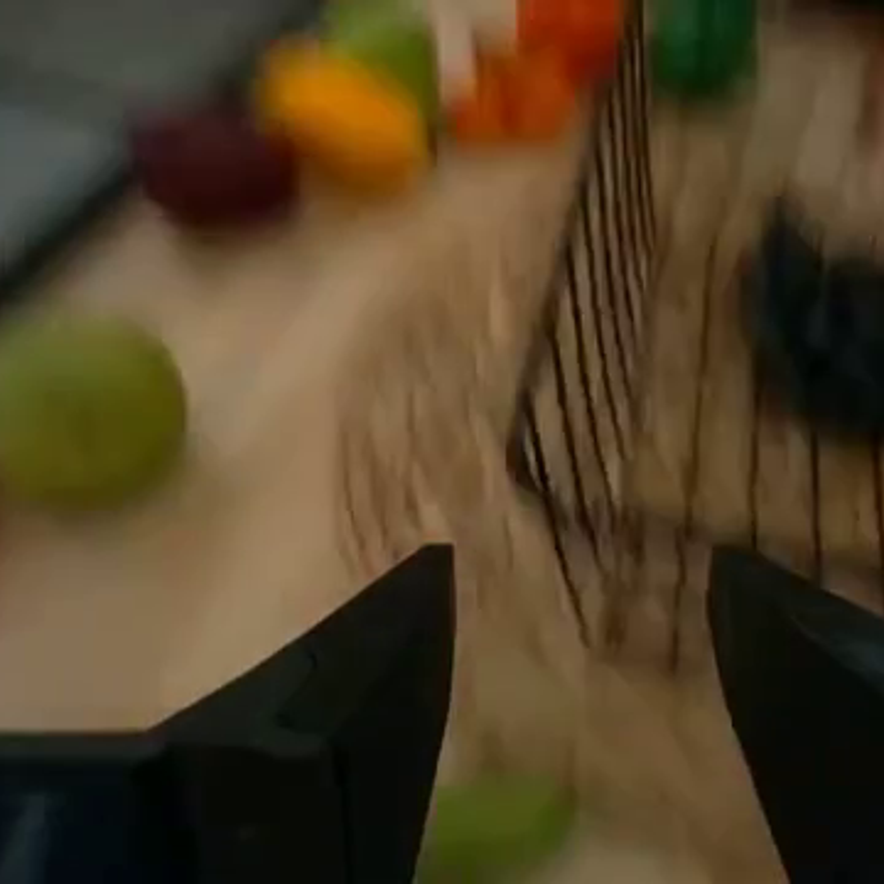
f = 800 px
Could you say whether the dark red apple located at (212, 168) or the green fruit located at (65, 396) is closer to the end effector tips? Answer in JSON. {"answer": "green fruit"}
